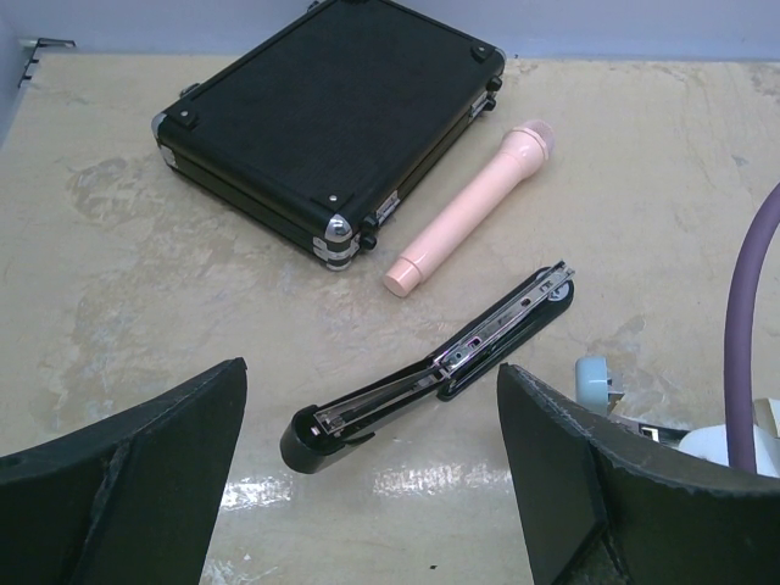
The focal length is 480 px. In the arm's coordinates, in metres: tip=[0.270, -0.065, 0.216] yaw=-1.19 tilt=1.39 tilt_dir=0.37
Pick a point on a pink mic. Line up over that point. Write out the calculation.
Pink mic: at (527, 146)
Spot straight below the gripper: (366, 490)
Offset right in the picture ≈ 0.142 m
Offset up in the picture ≈ 0.295 m
Picture right, in the arm's axes = (cos(yaw), sin(yaw)) = (cos(-1.19), sin(-1.19)) = (0.372, -0.928)
Picture up, in the arm's axes = (-sin(yaw), cos(yaw)) = (0.928, 0.372)
Move = offset right × picture right + offset up × picture up = 0.142 × (0.372, -0.928) + 0.295 × (0.928, 0.372) = (0.327, -0.022) m
New position = tip + move = (0.270, -0.065) + (0.327, -0.022) = (0.597, -0.087) m
Distance to move = √(0.327² + (-0.022)²) = 0.328 m
Lined up before the move (within 0.02 m)? 0.328 ≥ 0.02, so no
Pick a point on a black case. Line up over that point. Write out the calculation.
Black case: at (318, 131)
Spot straight below the gripper: (366, 490)
Offset right in the picture ≈ -0.049 m
Offset up in the picture ≈ 0.277 m
Picture right, in the arm's axes = (cos(yaw), sin(yaw)) = (cos(-1.19), sin(-1.19)) = (0.372, -0.928)
Picture up, in the arm's axes = (-sin(yaw), cos(yaw)) = (0.928, 0.372)
Move = offset right × picture right + offset up × picture up = -0.049 × (0.372, -0.928) + 0.277 × (0.928, 0.372) = (0.239, 0.149) m
New position = tip + move = (0.270, -0.065) + (0.239, 0.149) = (0.509, 0.084) m
Distance to move = √(0.239² + 0.149²) = 0.282 m
Lined up before the move (within 0.02 m)? 0.282 ≥ 0.02, so no
